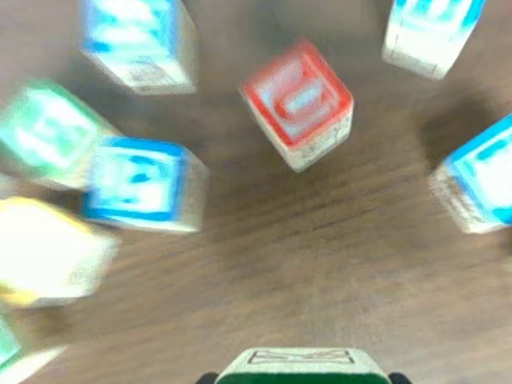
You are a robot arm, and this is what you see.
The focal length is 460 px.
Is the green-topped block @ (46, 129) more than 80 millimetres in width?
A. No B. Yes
A
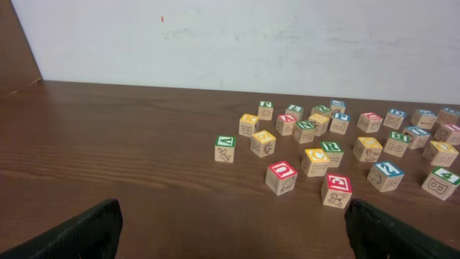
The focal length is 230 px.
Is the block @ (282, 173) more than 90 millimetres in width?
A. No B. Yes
A
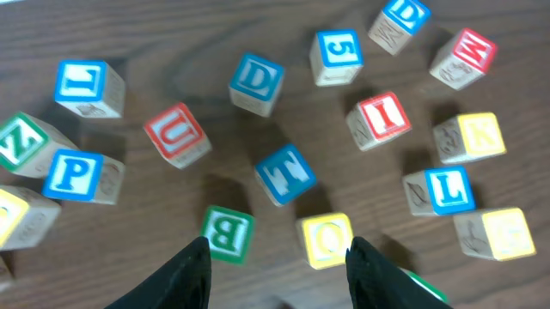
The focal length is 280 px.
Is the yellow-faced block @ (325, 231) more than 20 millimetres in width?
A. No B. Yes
B
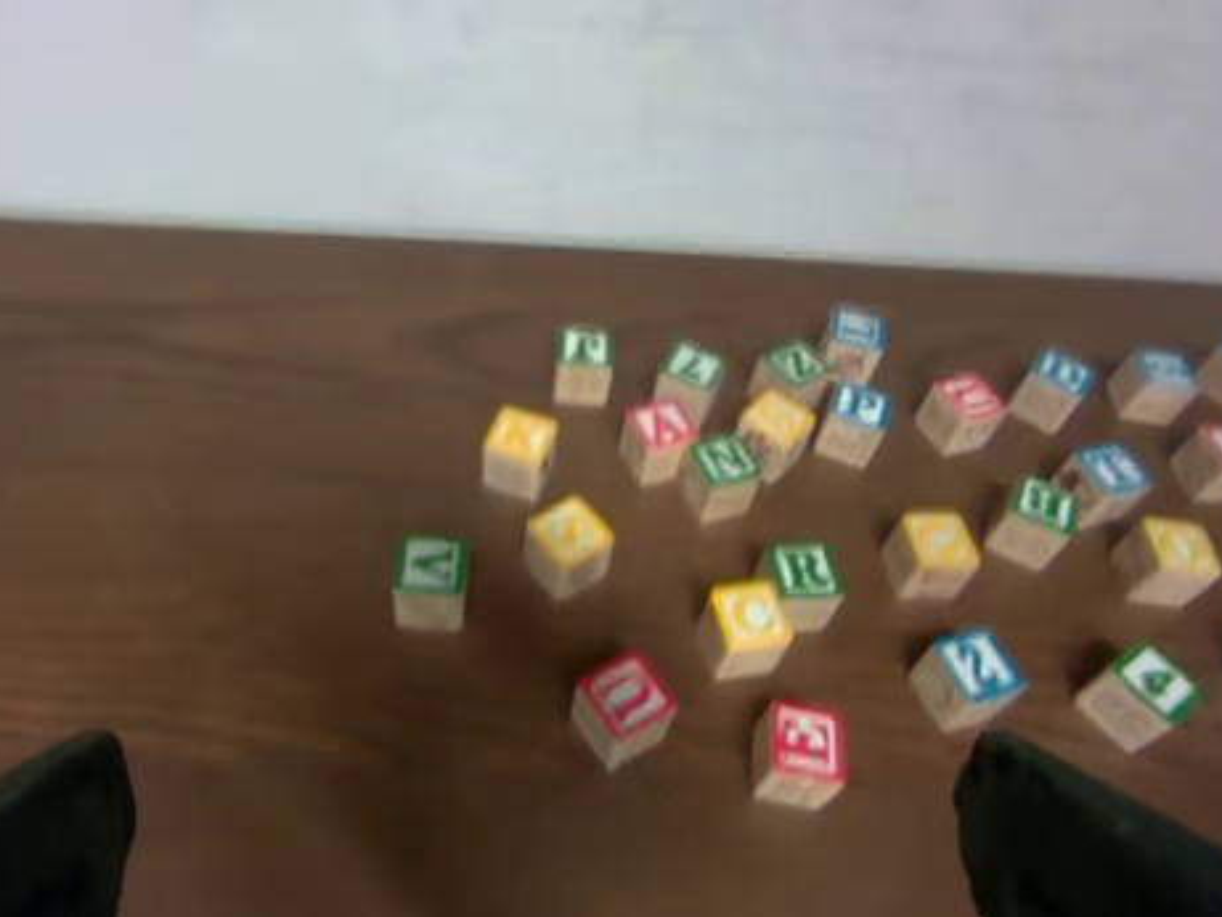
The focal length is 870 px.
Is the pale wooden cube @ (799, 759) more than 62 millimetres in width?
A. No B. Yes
A
